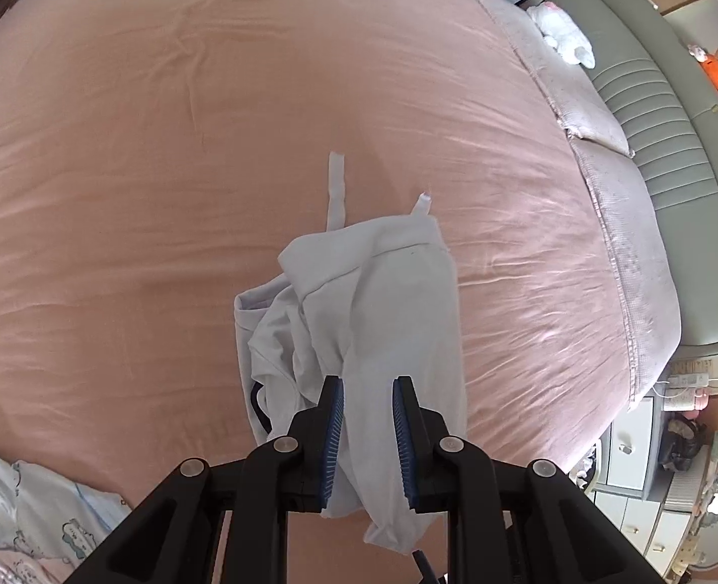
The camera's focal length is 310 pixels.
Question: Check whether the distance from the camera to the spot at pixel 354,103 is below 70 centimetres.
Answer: Yes.

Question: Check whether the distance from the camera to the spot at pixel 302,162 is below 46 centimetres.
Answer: Yes.

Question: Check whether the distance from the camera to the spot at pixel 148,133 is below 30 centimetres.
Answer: Yes.

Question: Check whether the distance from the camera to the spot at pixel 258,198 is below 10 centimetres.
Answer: No.

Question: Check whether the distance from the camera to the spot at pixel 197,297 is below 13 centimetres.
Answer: No.

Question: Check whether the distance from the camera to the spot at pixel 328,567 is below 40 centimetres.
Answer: Yes.

